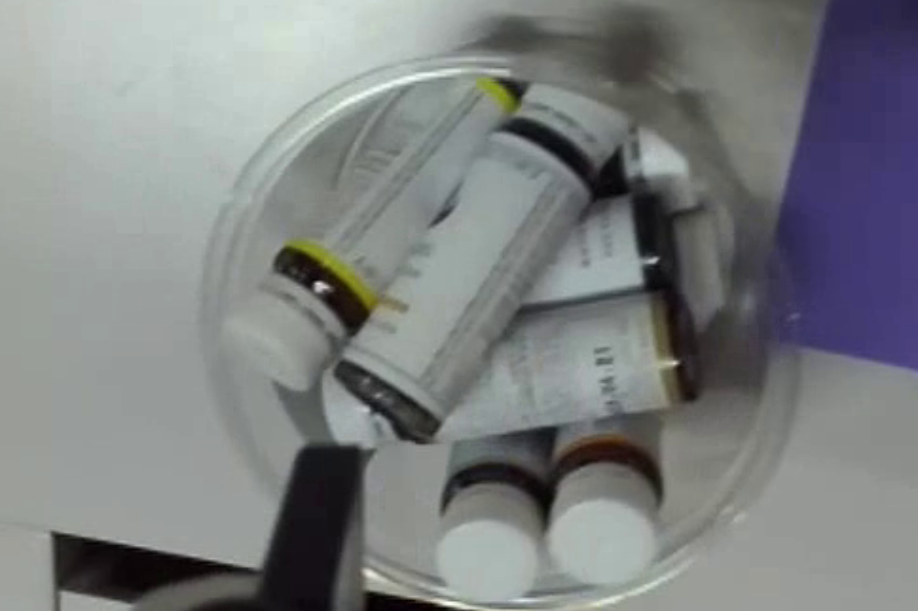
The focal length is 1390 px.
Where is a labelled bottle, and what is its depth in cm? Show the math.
Location: (294, 323)
Edge pixels: (259, 370), (470, 78)
Span in pixels = √((470 - 259)² + (370 - 78)²) = 360 px
Physical span ≈ 7.7 cm
Distance from the camera = focal length × physical span / span in pixels = 1390 × 7.7 / 360 = 29.7 cm
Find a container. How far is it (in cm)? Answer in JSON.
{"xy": [725, 431], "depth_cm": 35.0}
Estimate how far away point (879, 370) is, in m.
0.34
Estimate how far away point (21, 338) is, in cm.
37.6
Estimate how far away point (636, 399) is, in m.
0.28
